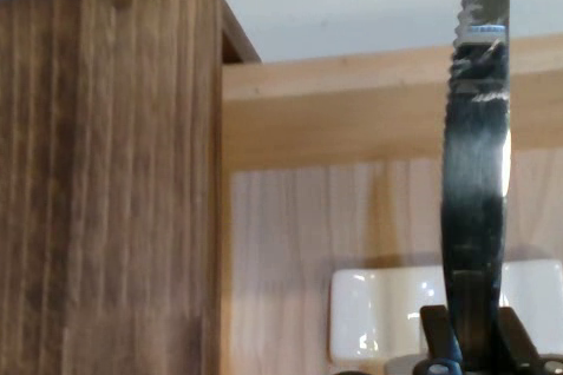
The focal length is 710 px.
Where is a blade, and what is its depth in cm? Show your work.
Location: (477, 122)
Opposite edges: (444, 154), (509, 157)
Span in pixels = √((509 - 444)² + (157 - 154)²) = 65 px
True span ≈ 1.3 cm
Depth = focal length · true span / span in pixels = 710 · 1.3 / 65 = 14.2 cm
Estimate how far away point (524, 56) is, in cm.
26.8
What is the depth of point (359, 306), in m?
0.32
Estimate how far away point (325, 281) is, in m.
0.34
